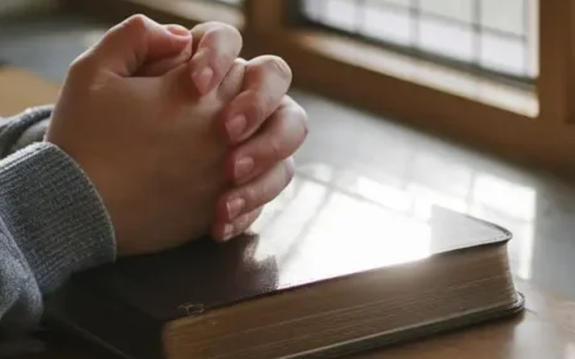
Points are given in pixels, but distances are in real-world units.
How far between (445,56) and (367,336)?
1.31 m

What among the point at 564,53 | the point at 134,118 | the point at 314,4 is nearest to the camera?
the point at 134,118

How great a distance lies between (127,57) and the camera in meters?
1.11

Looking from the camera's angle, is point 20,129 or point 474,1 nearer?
point 20,129

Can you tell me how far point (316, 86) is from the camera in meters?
2.49

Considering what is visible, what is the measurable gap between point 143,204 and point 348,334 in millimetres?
162

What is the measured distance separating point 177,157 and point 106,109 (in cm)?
6

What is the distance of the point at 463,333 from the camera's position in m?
1.04

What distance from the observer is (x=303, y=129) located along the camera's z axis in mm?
1151

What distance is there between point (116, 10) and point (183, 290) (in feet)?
7.40

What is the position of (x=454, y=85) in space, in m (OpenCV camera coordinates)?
(0.22, -0.12, 2.17)

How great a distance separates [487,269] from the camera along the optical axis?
1.05 metres

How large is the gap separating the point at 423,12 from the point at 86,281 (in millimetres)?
1378

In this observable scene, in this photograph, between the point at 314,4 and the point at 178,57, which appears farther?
the point at 314,4

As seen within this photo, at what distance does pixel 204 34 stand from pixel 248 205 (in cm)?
12

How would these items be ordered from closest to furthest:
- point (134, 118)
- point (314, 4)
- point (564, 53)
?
point (134, 118) < point (564, 53) < point (314, 4)

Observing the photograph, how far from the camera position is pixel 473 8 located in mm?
2221

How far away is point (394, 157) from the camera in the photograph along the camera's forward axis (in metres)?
2.06

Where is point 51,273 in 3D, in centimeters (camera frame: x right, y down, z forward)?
(-14, 6, 102)

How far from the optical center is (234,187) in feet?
3.58

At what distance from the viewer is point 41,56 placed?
2.84 metres

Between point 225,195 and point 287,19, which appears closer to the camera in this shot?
point 225,195

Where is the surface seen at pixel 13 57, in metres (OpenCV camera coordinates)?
(-0.47, -0.21, 2.86)
